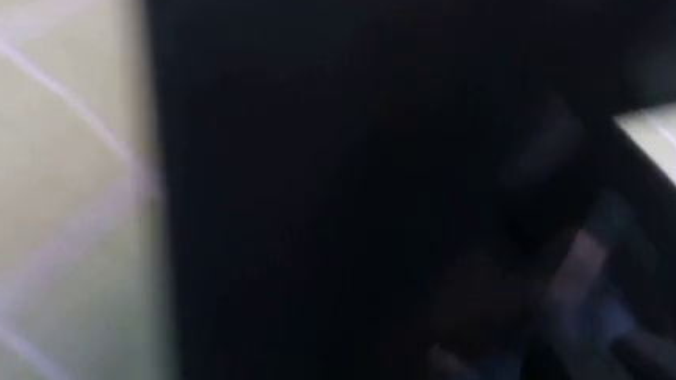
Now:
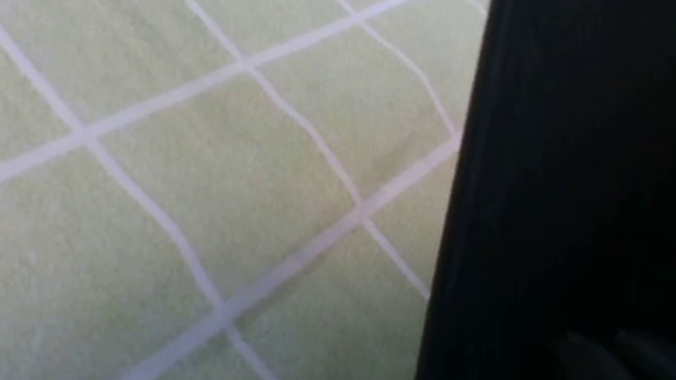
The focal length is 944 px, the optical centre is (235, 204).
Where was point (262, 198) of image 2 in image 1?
[24, 182]
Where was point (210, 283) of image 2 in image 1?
out of view
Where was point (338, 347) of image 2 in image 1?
[116, 319]
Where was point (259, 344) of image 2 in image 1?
[28, 332]
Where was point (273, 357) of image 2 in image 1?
[44, 342]
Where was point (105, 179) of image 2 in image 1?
out of view
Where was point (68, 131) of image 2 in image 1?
out of view
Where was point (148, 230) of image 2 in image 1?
out of view
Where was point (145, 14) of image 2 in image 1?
out of view
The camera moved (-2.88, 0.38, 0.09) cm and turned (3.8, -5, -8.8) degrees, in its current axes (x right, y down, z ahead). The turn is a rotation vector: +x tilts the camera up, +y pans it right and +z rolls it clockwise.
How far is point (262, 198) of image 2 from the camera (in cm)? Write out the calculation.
Match in image 1: (24, 182)
Lens distortion: small
Without the rotation = (24, 182) rotated by (-3.8, 5, 8.8) degrees = (110, 219)
Disparity in x = 110 - 262 = -152 px
Pixels from centre = 110 - 235 = -125 px
Depth = (focal length · move right - pixels from centre · move ahead) / disparity = (944 · (-2.88) - (-125) · 0.09) / (-152) = (-2718.72 - (-11.25)) / (-152) = -2707.47 / (-152) = 17.8 cm
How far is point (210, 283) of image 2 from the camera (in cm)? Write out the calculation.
Match in image 1: out of view, so can't triangulate
Estimated depth ≈ 16.0 cm
